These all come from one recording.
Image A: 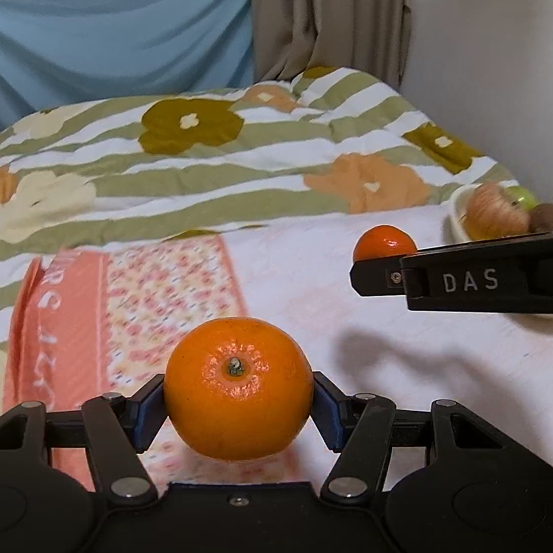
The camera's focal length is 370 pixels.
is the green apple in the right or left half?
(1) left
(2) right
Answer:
(2) right
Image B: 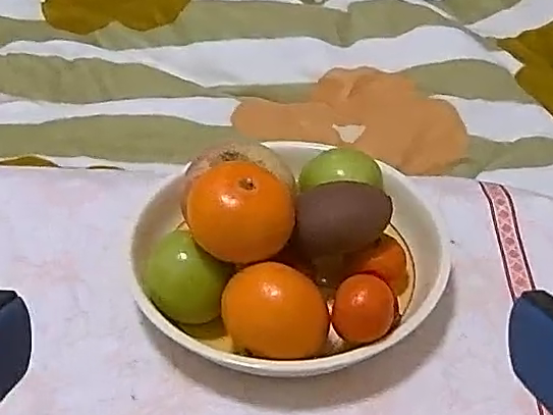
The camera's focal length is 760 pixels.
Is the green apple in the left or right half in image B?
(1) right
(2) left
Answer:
(2) left
